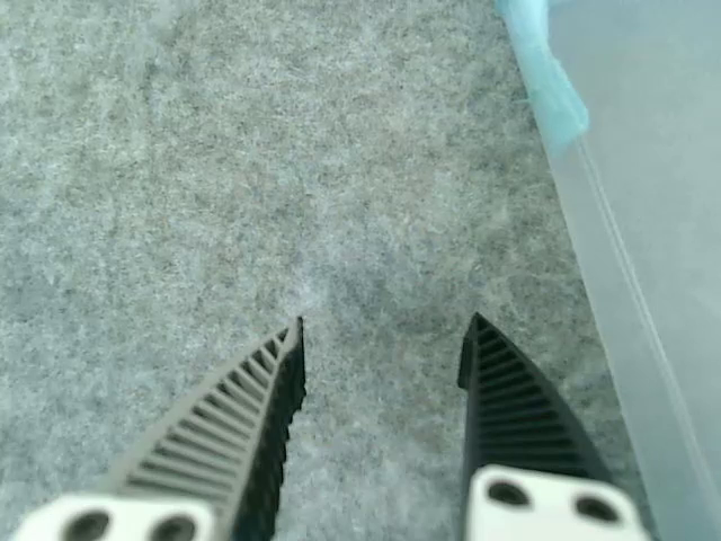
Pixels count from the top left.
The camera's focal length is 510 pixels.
In this picture, how far from the camera is the point at (141, 256) (inches)? A rough figure will do. Reply in plain English.
Answer:
The camera sees the point at (141, 256) at a depth of 6 inches.
Distance from camera to the point at (367, 197): does it exceed 10 inches?
Answer:
No.
distance camera the point at (346, 283)
In inches, please. A rough figure will do. Reply in plain English.
Answer:
In camera coordinates, the point at (346, 283) has a depth of 6 inches.
depth of the point at (626, 419)
In inches, please. A rough figure will do. Reply in plain English.
Answer:
The point at (626, 419) appears at a camera distance of 6 inches.
